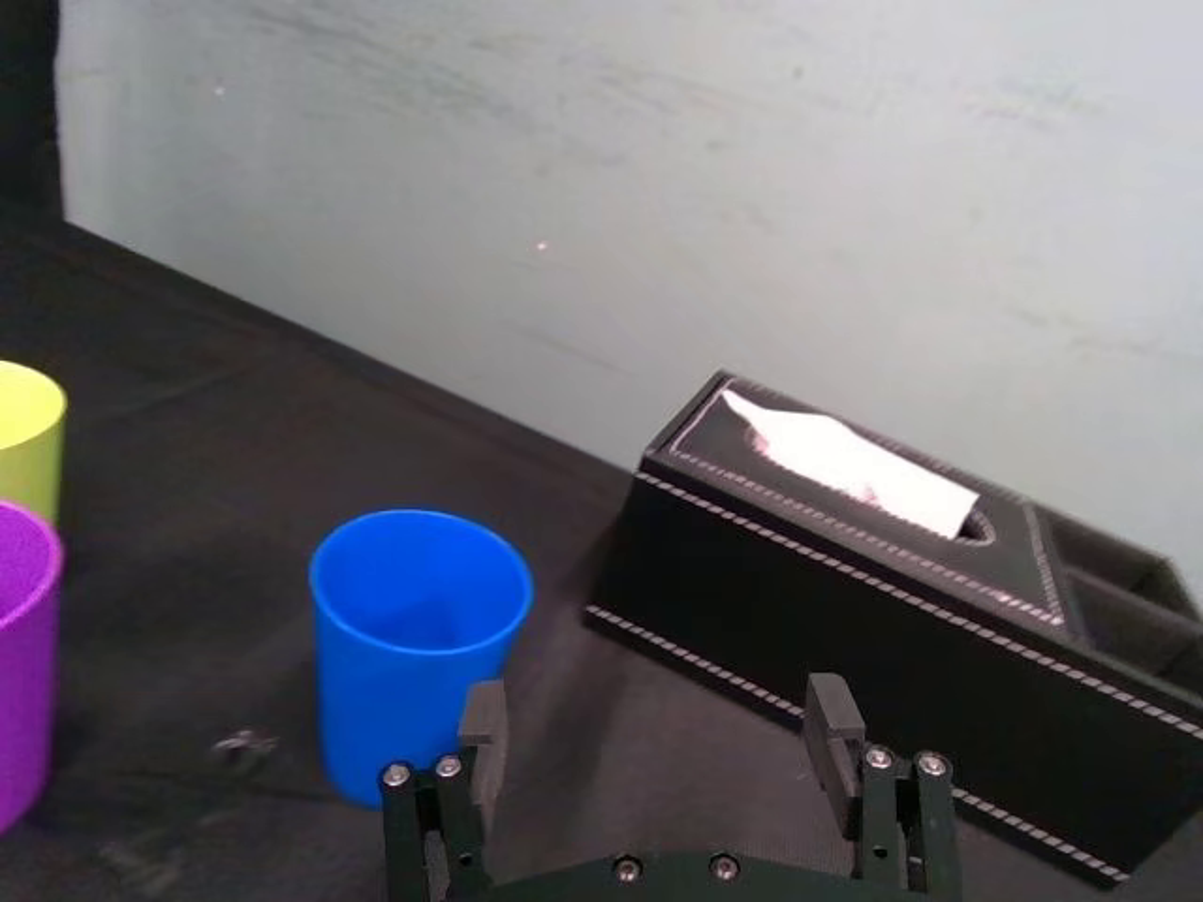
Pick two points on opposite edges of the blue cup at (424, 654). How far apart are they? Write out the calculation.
Actual size ≈ 5.4 cm
Endpoints: (318, 662), (507, 649)
Size in the image = sqrt((507 - 318)^2 + (662 - 649)^2) = 189 px
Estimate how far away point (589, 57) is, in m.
0.64
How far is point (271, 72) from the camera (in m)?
0.75
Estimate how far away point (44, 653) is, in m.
0.18
